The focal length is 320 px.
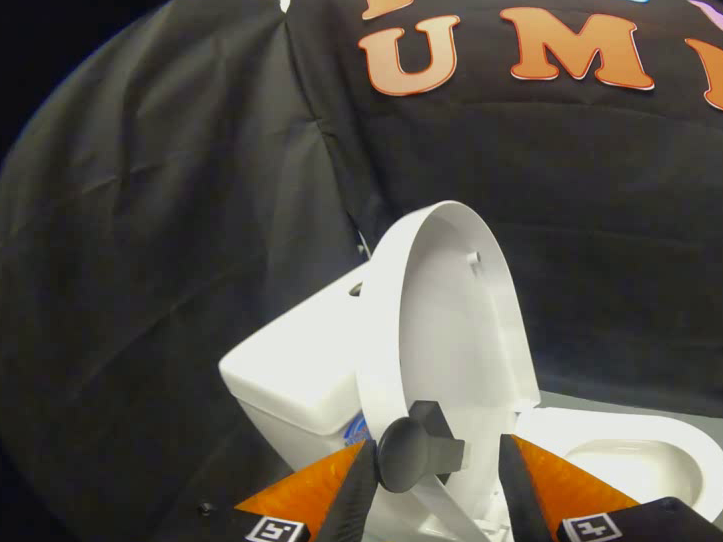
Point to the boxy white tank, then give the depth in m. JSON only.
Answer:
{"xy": [295, 368], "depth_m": 0.226}

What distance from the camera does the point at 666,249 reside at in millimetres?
646

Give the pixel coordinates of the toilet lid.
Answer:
(448, 312)

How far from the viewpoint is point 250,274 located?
1.012 m

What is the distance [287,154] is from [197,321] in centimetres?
70.9

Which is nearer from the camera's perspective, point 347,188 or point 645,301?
point 645,301

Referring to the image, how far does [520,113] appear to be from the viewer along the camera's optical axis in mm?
762

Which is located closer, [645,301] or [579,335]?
[645,301]

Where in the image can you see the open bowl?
[654, 458]

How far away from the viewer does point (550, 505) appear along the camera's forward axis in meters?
0.062

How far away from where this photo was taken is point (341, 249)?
130.3cm

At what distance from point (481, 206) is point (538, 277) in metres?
0.344

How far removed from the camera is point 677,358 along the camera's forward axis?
72.0 cm

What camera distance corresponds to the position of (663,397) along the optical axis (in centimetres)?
76.6

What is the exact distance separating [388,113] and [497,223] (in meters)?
0.604

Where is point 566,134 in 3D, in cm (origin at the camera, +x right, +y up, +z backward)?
(54.4, 48.3, -70.9)

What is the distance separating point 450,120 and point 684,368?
1.391 m

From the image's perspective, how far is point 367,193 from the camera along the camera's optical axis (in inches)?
48.15

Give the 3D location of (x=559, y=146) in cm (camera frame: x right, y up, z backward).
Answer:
(53.6, 44.4, -74.1)

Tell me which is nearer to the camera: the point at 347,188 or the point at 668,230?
the point at 668,230
